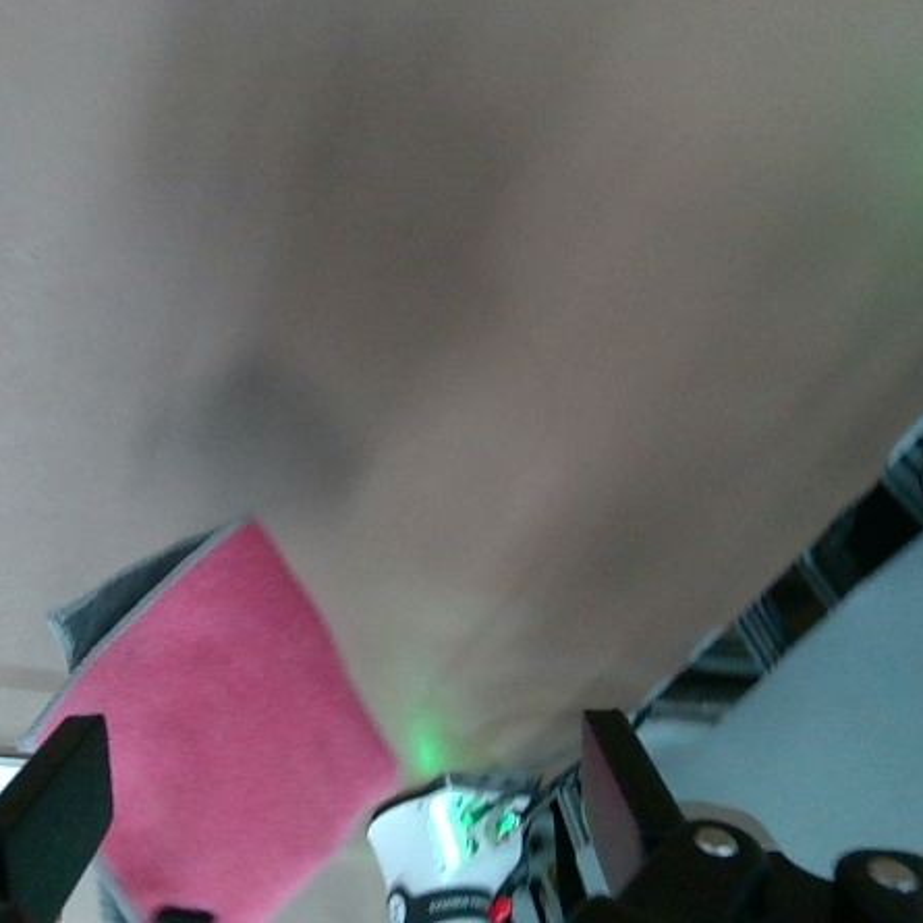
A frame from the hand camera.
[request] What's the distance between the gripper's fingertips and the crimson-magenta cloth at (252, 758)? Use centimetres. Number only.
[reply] 25.2
